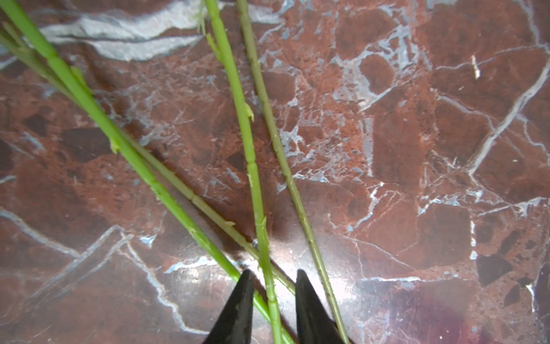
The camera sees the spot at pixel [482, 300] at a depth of 13.9 centimeters.
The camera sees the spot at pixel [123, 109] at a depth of 8.9 centimeters.
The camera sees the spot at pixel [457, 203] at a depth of 12.2 centimeters.
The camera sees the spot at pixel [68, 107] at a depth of 8.7 centimeters.
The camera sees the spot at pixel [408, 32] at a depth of 10.0 centimeters.
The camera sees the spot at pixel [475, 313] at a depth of 14.0 centimeters.
